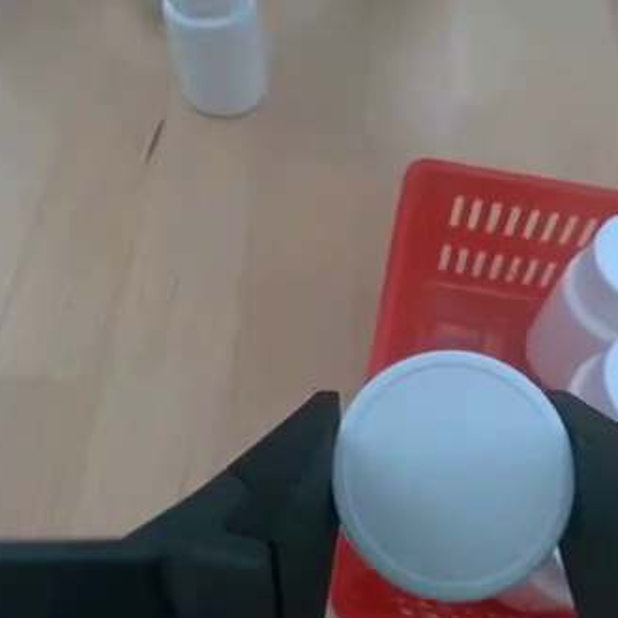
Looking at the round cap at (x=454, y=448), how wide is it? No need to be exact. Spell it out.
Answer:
Thirty-three millimetres
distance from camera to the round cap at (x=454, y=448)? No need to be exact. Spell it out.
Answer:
Eighty-four millimetres
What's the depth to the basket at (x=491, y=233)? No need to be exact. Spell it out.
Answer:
Two hundred thirty-two millimetres
